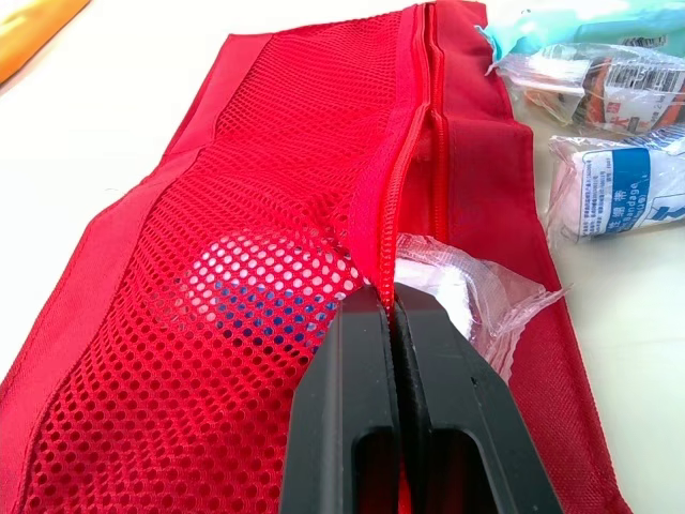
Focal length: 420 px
range to the red pouch near (246, 203) ... 6 inches
larger camera distance the wrapped packet near (456, 281) or the spot at (558, 283) ... the spot at (558, 283)
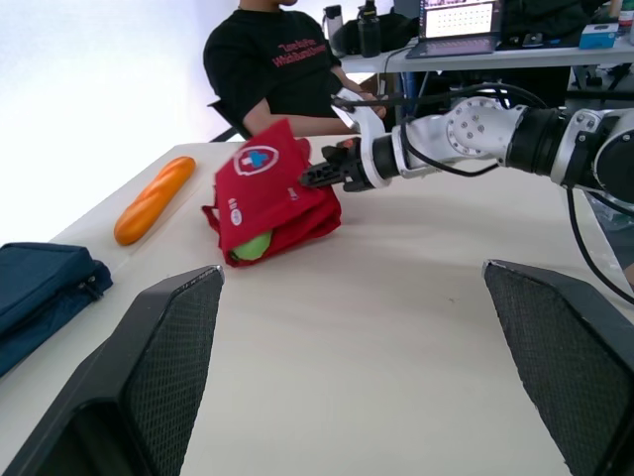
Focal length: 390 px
range to the black shirt near (276, 70) ... 39 inches
larger camera distance the spot at (284, 262) or the spot at (176, 213) ... the spot at (176, 213)
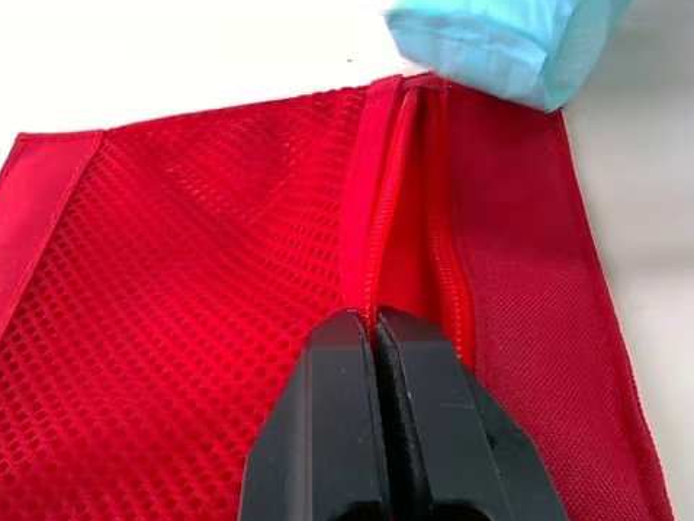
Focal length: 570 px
range to the spot at (180, 501) ... 4 inches
